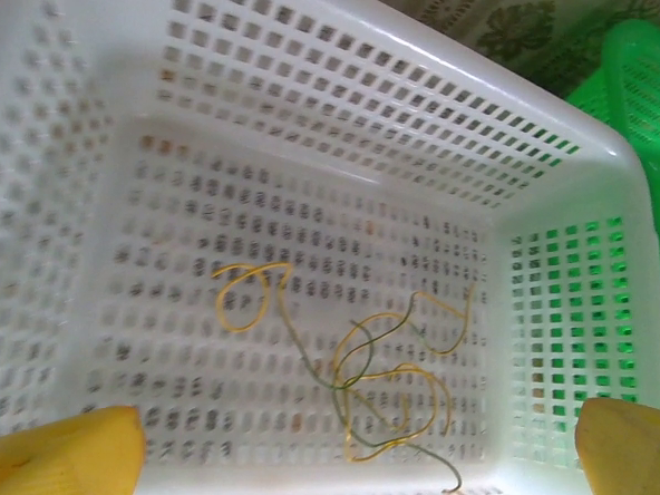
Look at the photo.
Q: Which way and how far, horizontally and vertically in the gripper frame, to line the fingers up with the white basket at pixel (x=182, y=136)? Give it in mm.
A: The gripper should go 99 millimeters left and 31 millimeters up.
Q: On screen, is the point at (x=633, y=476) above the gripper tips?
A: No.
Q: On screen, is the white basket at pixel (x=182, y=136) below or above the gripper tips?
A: The white basket at pixel (x=182, y=136) appears above the gripper tips in the picture.
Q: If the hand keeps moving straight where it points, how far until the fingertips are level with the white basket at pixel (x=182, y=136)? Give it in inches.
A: 7.3 inches or so.
